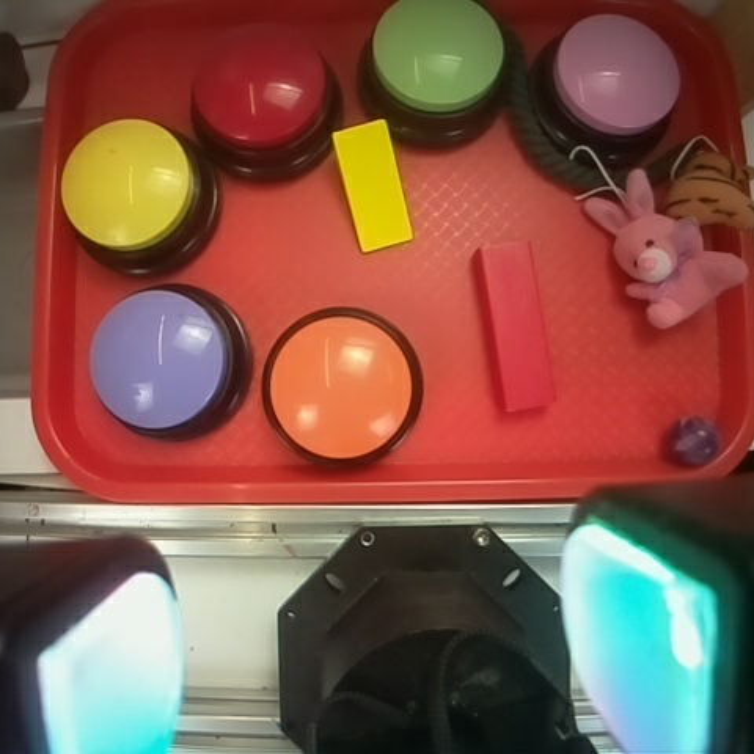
Is the long red rectangular block @ [505, 266]'s width under 5 centimeters? (Y/N)
Y.

I need the length of the long red rectangular block @ [505, 266].
9.0 centimeters.

